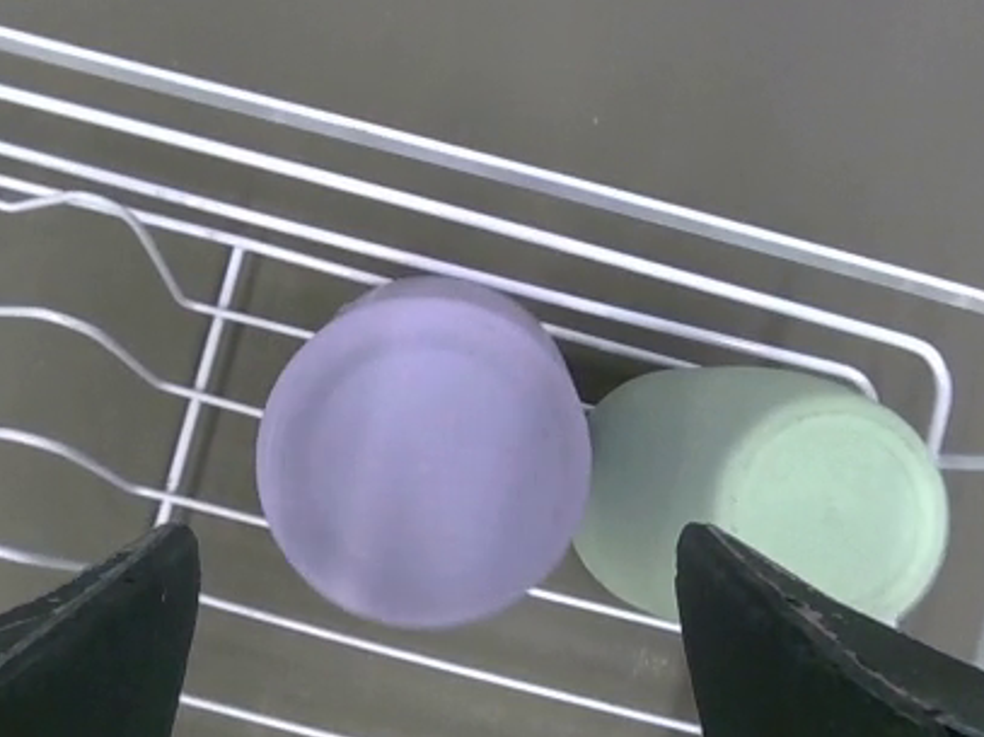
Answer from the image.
**Question:** Would choosing the lavender tumbler located at (424, 431) be an error if the request was for whichever of the lavender tumbler located at (424, 431) and the mint-green cup located at (801, 467) is further right in the image?
**Answer:** Yes

**Question:** Should a centred tool travel away from or towards the right side of the frame to grab the mint-green cup located at (801, 467)?
**Answer:** Towards

